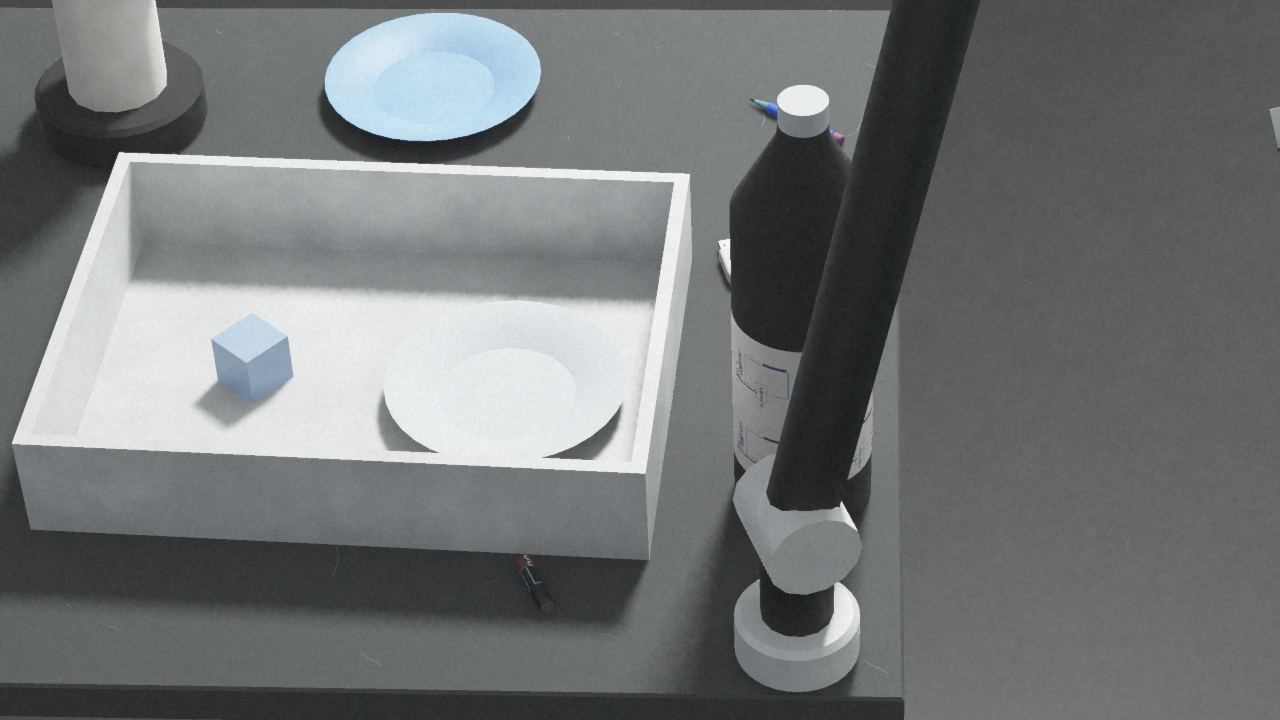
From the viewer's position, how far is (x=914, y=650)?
2.94m

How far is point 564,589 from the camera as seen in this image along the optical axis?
1.99m

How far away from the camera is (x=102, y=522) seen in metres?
2.04

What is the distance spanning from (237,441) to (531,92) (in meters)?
0.41

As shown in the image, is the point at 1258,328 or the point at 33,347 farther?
the point at 1258,328

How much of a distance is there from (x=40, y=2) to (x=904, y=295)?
1143 mm

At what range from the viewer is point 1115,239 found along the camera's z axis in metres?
3.38

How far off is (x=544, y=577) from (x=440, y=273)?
30.9 centimetres

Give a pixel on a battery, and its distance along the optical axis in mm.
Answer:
(535, 584), 1983 mm

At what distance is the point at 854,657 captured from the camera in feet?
6.33

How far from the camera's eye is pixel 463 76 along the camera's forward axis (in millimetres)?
2399

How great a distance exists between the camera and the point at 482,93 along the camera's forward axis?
238.2 cm

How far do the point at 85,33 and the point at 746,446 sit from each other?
617 mm

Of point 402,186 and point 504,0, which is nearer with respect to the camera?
point 402,186

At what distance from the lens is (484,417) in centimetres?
210.7

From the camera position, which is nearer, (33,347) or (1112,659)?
(33,347)

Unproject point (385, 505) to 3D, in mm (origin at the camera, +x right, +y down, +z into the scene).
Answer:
(-160, 91, 2003)

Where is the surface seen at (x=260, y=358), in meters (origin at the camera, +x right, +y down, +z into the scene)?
(-0.252, -0.001, 2.115)
